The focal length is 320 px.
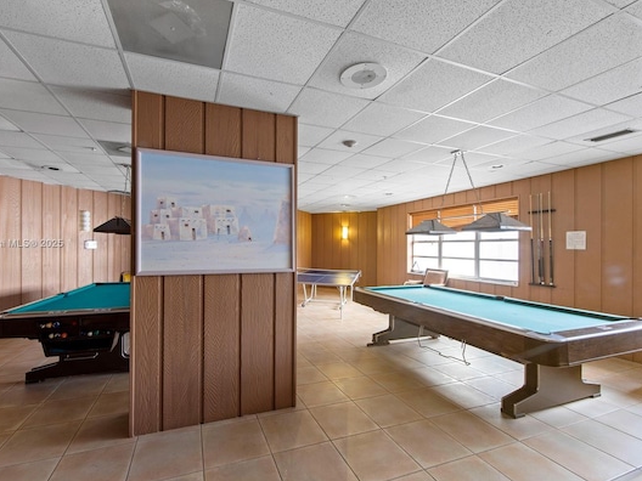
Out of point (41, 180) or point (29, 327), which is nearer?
point (29, 327)

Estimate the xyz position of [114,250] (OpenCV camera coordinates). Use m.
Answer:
(-4.25, 0.21, 6.19)

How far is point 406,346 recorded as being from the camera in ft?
14.8

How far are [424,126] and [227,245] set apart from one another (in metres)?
2.15

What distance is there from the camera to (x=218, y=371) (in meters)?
2.46

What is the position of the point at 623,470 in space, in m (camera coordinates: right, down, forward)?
(1.86, 1.43, 2.10)

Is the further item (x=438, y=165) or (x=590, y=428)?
(x=438, y=165)

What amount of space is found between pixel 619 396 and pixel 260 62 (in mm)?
4196

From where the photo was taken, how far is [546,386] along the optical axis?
2.91 metres

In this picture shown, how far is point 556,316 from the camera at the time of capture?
332 centimetres

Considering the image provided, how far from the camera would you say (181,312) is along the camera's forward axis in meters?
2.34

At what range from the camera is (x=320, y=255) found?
34.0ft

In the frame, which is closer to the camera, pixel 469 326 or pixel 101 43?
pixel 101 43

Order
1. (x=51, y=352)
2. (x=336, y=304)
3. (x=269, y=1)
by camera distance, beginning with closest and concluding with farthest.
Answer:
1. (x=269, y=1)
2. (x=51, y=352)
3. (x=336, y=304)

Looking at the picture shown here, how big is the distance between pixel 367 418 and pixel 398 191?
4.66 meters

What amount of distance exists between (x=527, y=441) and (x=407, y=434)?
833mm

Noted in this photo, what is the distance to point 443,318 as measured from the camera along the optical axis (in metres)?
3.18

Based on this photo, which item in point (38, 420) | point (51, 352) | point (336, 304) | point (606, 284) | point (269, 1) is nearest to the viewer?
point (269, 1)

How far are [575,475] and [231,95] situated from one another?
3405mm

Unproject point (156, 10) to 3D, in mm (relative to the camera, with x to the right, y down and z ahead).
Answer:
(-825, -1147, 1529)

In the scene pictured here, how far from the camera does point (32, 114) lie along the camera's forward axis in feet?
8.37

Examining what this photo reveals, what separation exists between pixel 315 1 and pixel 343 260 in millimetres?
8632

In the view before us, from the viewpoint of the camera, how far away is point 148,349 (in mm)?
2240
